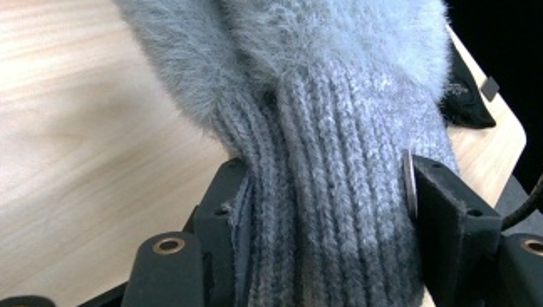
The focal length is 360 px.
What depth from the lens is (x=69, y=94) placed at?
0.20 meters

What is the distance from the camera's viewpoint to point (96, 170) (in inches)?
7.49

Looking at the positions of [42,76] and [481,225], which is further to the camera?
[42,76]

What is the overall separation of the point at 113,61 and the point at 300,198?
18.0cm

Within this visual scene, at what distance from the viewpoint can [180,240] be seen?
0.07m

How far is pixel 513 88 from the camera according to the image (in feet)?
2.15

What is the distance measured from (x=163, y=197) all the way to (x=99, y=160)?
3.7 centimetres

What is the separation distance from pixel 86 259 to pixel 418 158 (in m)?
0.16

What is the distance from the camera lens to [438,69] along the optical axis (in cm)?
10.7

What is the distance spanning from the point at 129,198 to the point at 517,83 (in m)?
0.71

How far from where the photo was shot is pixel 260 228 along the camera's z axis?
0.275ft

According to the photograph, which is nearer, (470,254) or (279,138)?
(470,254)

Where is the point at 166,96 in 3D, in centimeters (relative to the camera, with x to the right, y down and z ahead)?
(-6.3, -3.5, 22.6)

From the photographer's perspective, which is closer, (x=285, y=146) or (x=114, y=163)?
(x=285, y=146)

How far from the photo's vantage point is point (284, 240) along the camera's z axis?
0.274ft

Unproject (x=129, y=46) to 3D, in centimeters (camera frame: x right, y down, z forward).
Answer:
(-8.6, -6.5, 22.8)

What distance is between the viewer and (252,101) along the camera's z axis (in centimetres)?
9.1

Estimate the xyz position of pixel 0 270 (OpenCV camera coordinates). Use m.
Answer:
(-0.112, 0.049, 0.157)

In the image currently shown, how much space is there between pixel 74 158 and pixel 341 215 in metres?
0.16

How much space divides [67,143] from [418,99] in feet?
0.56

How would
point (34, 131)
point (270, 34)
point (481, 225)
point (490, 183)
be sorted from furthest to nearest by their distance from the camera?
point (490, 183), point (34, 131), point (270, 34), point (481, 225)

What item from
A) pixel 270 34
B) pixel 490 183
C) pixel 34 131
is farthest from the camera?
pixel 490 183

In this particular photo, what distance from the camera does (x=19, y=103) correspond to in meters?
0.19
